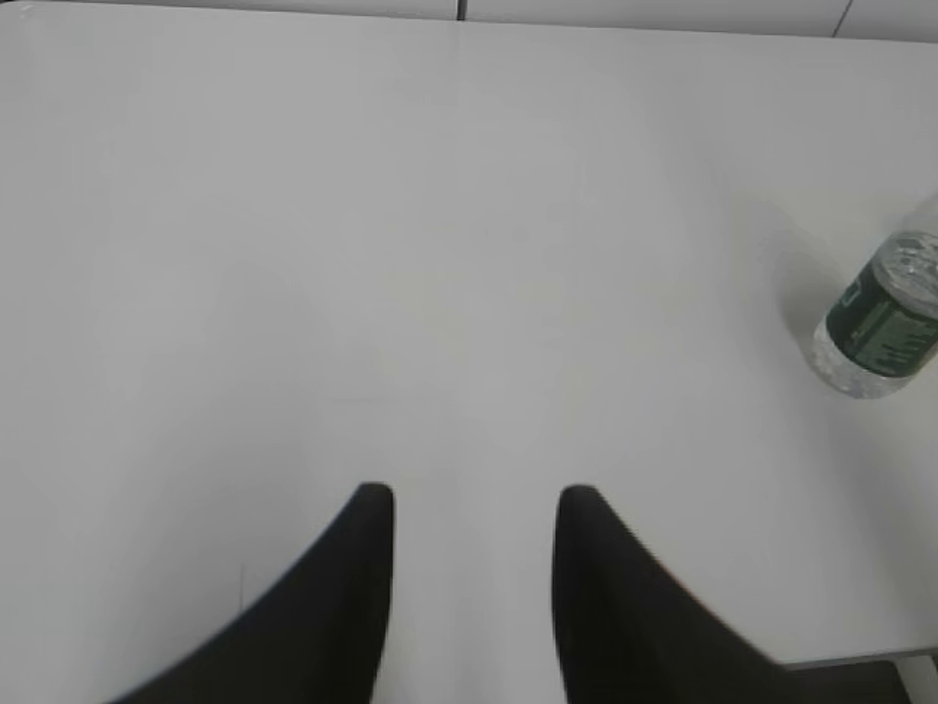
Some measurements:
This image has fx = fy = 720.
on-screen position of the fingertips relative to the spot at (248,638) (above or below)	above
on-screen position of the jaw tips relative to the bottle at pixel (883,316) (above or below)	below
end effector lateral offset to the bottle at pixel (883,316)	22cm right
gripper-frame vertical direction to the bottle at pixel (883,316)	down
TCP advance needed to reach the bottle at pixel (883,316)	27cm
